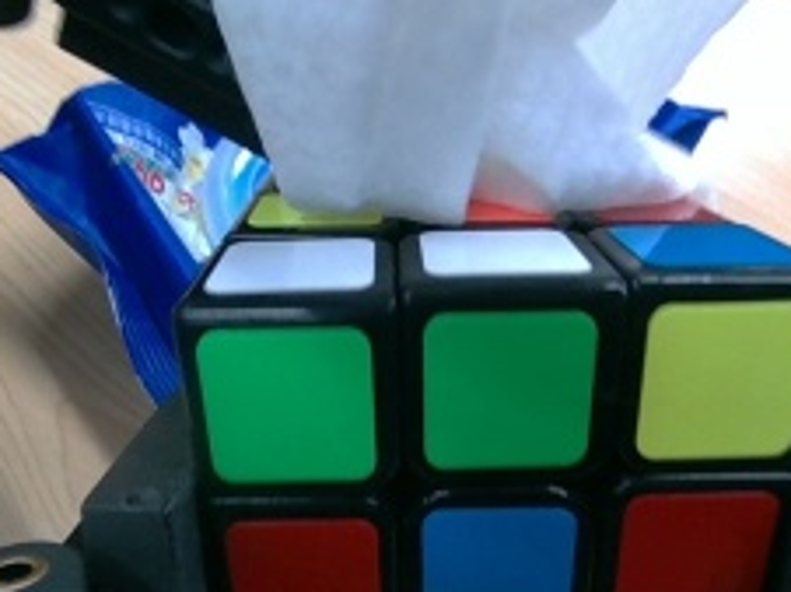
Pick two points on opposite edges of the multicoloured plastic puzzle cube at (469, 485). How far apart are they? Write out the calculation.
Physical size ≈ 5.8 cm
Edges: (200, 473), (787, 501)
Size in the image = √((787 − 200)² + (501 − 473)²) = 588 px
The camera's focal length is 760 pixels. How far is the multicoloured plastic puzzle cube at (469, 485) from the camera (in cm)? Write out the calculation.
Depth = focal length × physical size ÷ size in the image = 760 × 5.8 ÷ 588 = 7.5 cm
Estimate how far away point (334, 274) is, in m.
0.071
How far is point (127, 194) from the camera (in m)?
0.176
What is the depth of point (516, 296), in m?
0.067
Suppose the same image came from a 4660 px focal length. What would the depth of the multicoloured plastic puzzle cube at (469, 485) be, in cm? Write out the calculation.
Depth = focal length × physical size ÷ size in the image = 4660 × 5.8 ÷ 588 = 46.0 cm
